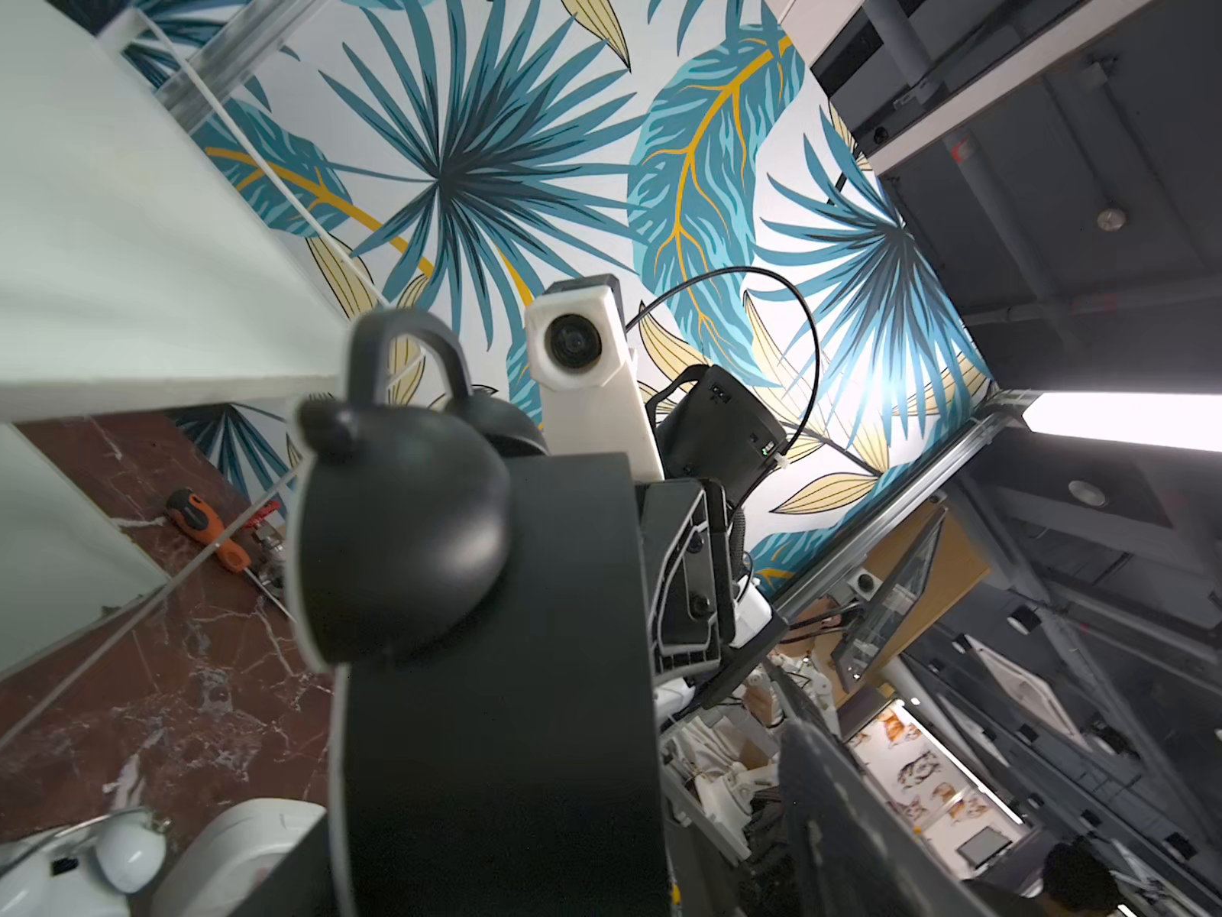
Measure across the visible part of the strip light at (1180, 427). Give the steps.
Real size: about 6.2 cm
Opposite edges: (1179, 448), (1183, 393)
Apparent size = sqrt((1183 - 1179)^2 + (448 - 393)^2) = 55 px
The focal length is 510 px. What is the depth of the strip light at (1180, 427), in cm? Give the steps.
Depth = focal length * real size / apparent size = 510 * 6.2 / 55 = 57.5 cm
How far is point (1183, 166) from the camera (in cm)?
215.0
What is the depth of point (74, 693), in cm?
37.5
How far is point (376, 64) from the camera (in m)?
0.663
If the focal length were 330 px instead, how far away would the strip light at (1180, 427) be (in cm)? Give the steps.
Depth = focal length * real size / apparent size = 330 * 6.2 / 55 = 37.2 cm
